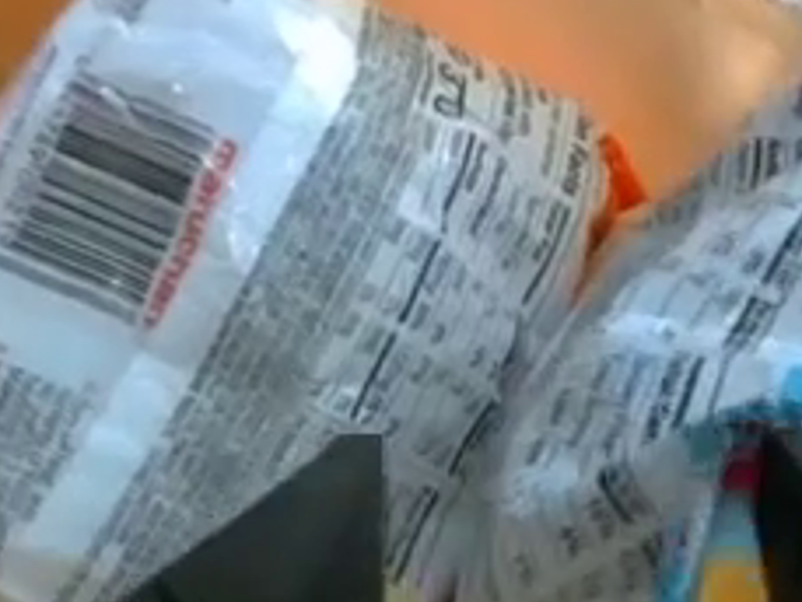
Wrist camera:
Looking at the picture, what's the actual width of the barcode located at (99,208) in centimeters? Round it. About 2 centimeters
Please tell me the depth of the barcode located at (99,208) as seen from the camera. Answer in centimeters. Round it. About 16 centimeters
